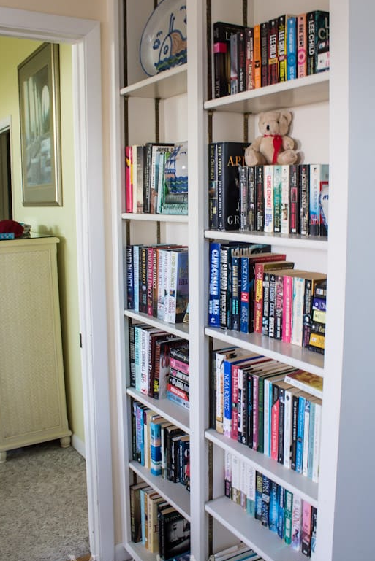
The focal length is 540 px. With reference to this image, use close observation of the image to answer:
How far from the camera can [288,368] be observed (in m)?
1.55

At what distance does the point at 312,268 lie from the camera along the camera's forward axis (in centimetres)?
151

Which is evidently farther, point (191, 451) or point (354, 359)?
point (191, 451)

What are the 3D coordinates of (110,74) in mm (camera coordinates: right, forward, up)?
(-284, 1955, 756)

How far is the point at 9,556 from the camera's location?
2256 millimetres

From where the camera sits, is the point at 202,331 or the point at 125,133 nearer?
the point at 202,331

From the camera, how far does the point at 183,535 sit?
2043 millimetres

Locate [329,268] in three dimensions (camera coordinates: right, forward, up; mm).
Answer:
(295, 1119, 26)

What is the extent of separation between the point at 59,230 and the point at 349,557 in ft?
8.00

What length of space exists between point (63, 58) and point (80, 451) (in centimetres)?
220

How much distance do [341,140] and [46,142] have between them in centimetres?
248

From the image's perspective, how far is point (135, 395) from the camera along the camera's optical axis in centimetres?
201

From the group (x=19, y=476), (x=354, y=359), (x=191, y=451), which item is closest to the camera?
(x=354, y=359)

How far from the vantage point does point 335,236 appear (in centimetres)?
110

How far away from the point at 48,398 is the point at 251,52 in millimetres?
2394

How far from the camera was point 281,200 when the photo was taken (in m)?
1.35

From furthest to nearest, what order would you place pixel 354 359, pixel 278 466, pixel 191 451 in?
pixel 191 451 > pixel 278 466 > pixel 354 359

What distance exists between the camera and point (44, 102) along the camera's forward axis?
3.16m

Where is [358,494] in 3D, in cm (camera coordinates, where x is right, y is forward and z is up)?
(39, 123, -48)

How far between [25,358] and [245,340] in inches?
77.8

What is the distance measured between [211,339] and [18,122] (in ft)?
9.38

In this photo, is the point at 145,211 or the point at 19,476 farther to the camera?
the point at 19,476

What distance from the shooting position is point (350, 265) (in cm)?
110
